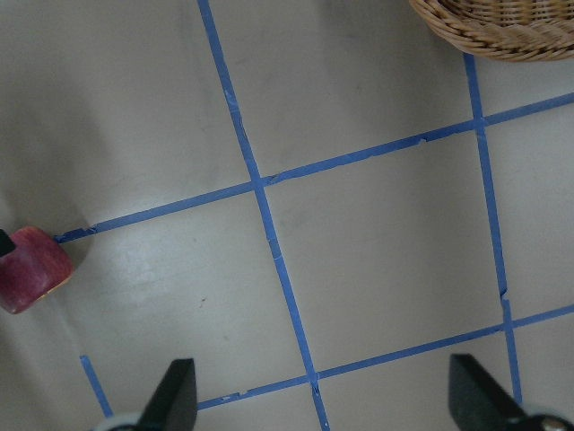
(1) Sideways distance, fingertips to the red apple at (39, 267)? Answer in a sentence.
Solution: In the left-right direction, the red apple at (39, 267) is displaced from the claw by 0.244m to the left.
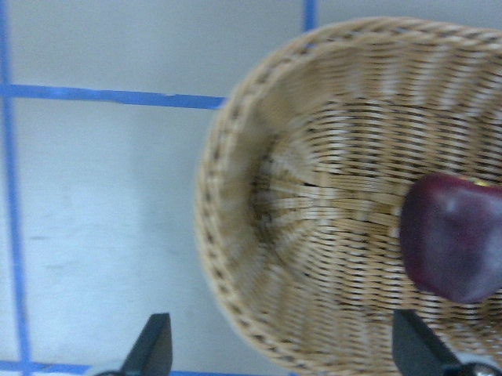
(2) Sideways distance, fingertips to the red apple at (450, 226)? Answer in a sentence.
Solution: In the left-right direction, the red apple at (450, 226) is displaced from the claw by 0.118m to the right.
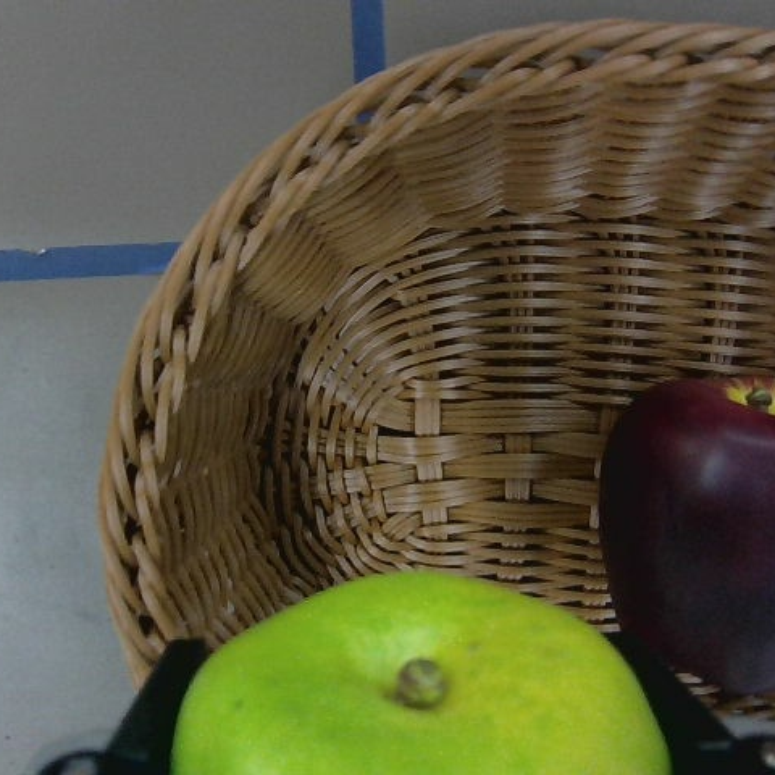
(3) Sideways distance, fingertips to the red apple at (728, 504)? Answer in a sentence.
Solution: In the left-right direction, the red apple at (728, 504) is displaced from the claw by 0.092m to the right.
